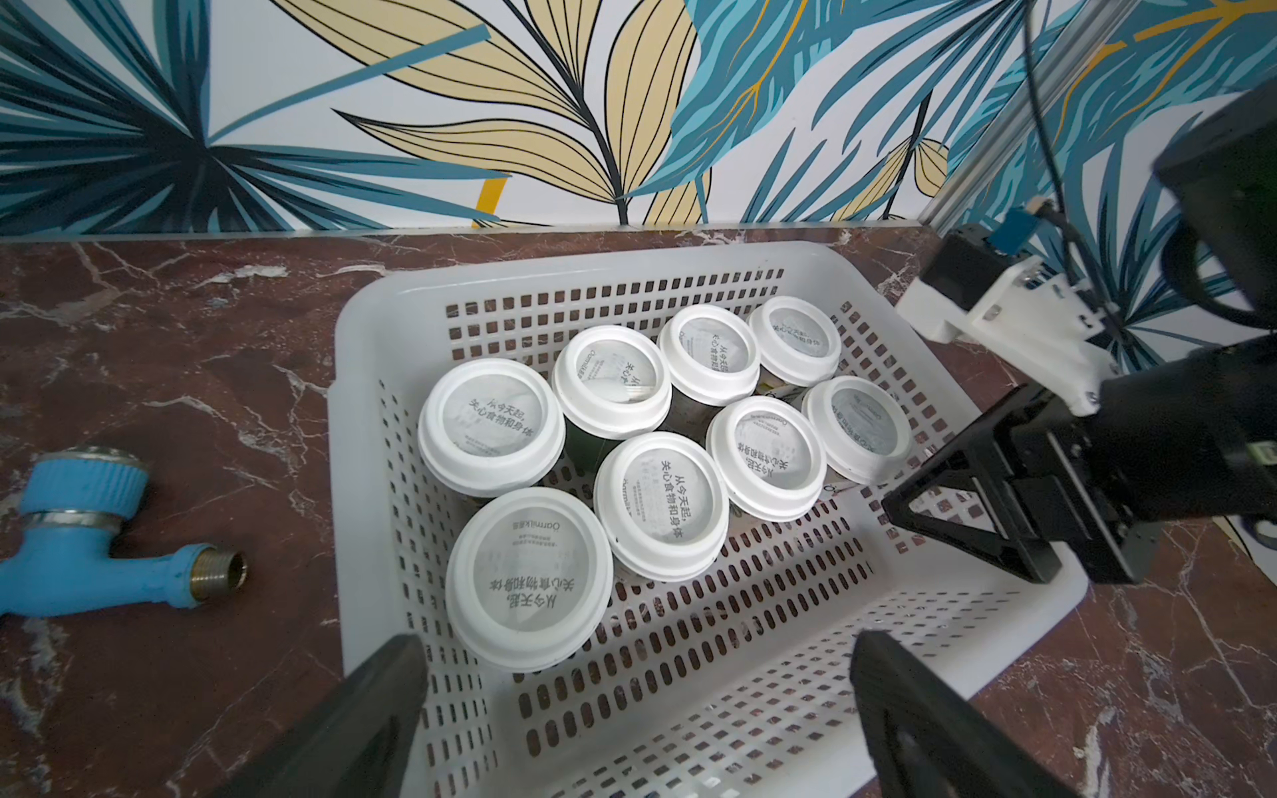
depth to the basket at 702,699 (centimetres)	24.7
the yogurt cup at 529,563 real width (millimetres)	69
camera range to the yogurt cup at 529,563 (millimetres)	201
